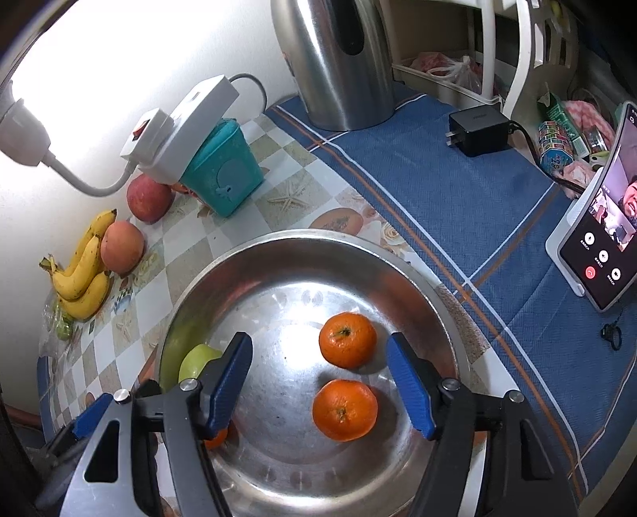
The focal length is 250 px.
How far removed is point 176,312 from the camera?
7.16 inches

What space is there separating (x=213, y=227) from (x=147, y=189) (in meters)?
0.137

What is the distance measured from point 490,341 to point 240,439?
8.11 inches

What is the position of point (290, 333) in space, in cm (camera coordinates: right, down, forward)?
(-2.1, 4.6, 18.4)

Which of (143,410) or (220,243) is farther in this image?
(220,243)

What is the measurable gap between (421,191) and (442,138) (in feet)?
0.317

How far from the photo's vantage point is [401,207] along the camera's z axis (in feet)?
0.661

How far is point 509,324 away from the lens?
13.8 cm

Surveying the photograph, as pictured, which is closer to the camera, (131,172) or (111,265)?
(131,172)

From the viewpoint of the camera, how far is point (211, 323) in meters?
0.197

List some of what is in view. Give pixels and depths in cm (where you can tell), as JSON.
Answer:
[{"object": "propped phone", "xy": [597, 247]}, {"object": "charger", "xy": [482, 129], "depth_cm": 17.4}, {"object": "steel kettle", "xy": [339, 60]}, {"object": "steel bowl", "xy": [303, 239], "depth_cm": 17.5}, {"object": "green fruit", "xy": [197, 362], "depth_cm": 16.1}]

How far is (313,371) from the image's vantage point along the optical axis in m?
0.168

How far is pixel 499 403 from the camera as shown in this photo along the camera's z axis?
6.3 centimetres

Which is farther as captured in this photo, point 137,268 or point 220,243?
point 137,268

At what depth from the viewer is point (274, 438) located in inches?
6.03

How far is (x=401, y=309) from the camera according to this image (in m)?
0.154

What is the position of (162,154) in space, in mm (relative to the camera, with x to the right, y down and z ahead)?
(-125, -96, 150)

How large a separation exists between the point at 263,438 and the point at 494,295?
8.21 inches
